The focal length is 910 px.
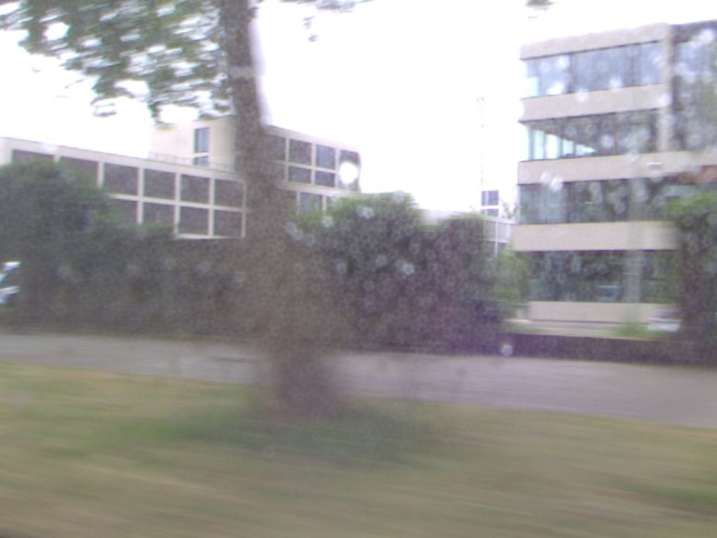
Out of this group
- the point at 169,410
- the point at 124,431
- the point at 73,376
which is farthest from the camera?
the point at 73,376

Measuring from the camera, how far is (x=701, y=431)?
854 cm

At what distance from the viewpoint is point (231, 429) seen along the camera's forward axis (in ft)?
25.9

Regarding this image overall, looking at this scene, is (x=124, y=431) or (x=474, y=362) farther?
(x=474, y=362)

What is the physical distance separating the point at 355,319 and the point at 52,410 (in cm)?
971

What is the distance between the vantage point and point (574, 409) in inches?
398

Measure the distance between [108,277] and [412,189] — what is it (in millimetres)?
9448

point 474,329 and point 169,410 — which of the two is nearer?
point 169,410

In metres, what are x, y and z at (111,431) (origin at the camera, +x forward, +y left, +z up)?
(8.66, 2.21, -1.43)

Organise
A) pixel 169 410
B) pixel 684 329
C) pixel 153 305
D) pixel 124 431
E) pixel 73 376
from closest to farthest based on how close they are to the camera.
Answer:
pixel 124 431 < pixel 169 410 < pixel 73 376 < pixel 684 329 < pixel 153 305

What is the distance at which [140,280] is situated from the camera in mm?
23373

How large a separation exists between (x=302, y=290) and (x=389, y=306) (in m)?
10.6

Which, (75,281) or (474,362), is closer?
(474,362)

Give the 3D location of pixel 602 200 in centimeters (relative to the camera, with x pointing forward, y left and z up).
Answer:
(5297, -1467, 392)

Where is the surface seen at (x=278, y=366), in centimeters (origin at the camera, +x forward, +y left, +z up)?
(790, 65, -80)

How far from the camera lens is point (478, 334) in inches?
672

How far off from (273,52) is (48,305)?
19251mm

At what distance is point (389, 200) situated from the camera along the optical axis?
18.7m

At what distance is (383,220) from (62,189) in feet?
36.7

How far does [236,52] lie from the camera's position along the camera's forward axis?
8191 millimetres

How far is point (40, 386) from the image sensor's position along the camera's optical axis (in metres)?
12.5

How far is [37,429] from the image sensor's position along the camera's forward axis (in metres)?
8.89

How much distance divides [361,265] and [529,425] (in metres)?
10.6
